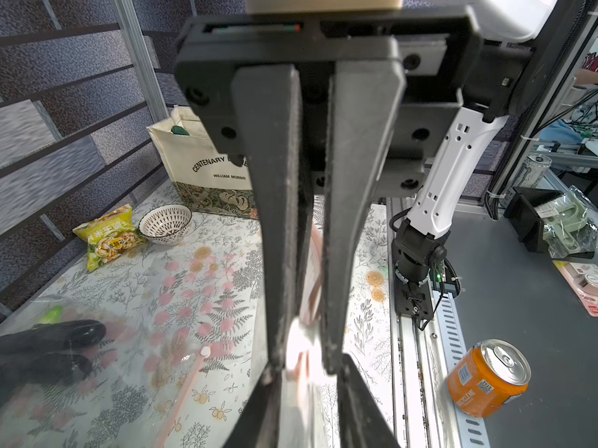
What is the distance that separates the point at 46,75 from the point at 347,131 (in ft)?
2.46

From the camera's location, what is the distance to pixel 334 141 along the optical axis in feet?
0.23

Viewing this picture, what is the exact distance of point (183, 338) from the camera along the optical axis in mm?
461

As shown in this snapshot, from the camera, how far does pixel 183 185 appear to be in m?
0.67

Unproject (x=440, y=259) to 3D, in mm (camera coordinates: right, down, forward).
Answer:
(257, 60, 450)

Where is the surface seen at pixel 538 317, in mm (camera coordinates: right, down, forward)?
(471, 172, 480)

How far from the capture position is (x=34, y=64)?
51.1 cm

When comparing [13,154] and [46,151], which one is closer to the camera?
[13,154]

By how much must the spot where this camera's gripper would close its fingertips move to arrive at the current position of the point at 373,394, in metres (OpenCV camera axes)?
(0.116, 0.201, 0.299)

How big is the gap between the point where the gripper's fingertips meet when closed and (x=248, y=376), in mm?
378

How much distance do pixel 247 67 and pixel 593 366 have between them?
0.68 metres

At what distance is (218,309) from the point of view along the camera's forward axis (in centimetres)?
50.1

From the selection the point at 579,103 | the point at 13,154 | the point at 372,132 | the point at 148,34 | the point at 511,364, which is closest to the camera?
the point at 372,132

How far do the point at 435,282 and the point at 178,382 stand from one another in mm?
489

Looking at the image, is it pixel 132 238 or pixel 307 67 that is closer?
pixel 307 67

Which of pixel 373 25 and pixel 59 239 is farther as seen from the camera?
pixel 59 239

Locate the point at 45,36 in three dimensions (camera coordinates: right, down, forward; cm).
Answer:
(-51.1, -35.6, 52.2)

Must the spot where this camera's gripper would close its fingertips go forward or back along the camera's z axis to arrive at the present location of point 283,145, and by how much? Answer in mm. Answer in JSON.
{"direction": "back", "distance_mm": 22}

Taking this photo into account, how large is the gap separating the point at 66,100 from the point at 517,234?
1.13 meters

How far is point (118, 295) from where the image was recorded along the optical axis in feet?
1.73

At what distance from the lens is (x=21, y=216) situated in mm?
519

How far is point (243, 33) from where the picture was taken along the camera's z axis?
0.08 m

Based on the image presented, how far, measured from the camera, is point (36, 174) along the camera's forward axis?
535 millimetres

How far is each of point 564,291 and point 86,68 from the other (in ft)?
3.84

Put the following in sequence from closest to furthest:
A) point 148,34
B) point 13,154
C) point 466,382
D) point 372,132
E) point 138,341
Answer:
point 372,132
point 466,382
point 138,341
point 13,154
point 148,34

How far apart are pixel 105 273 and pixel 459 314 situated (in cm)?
74.8

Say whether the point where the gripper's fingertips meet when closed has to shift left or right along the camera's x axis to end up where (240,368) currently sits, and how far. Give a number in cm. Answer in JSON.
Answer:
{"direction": "left", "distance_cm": 9.9}
